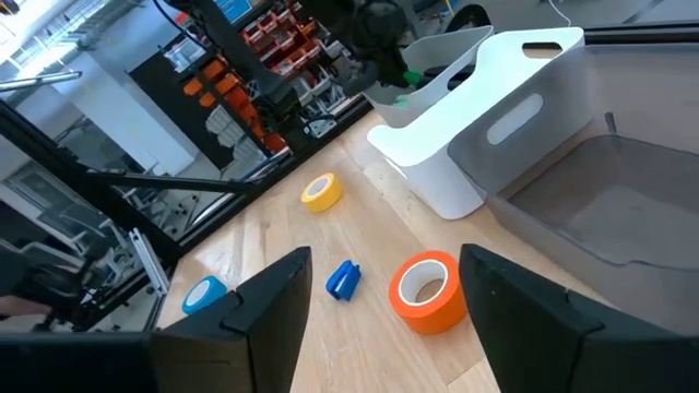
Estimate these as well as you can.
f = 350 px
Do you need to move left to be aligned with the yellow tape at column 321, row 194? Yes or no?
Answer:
Yes
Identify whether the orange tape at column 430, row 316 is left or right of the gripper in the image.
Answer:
That's right.
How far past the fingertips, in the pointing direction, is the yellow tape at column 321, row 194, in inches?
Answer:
Approximately 15.1 in.
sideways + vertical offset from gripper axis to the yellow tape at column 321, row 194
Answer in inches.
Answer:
It's 2.1 in left and 4.7 in down.
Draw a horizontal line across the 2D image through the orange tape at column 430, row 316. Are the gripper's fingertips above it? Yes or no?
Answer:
Yes.
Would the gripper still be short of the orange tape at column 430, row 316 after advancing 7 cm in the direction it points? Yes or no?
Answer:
Yes
